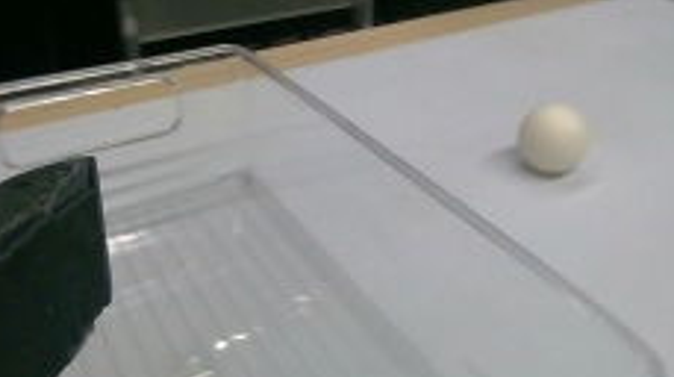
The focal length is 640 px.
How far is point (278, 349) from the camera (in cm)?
26.0
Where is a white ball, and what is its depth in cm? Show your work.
Location: (554, 139)
Opposite edges: (519, 138), (587, 138)
Size in the image = 587 - 519 = 68 px
Actual size ≈ 3.8 cm
Distance from the camera = focal length × actual size / size in the image = 640 × 3.8 / 68 = 35.8 cm
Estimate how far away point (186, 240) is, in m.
0.319
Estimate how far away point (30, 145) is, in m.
0.398
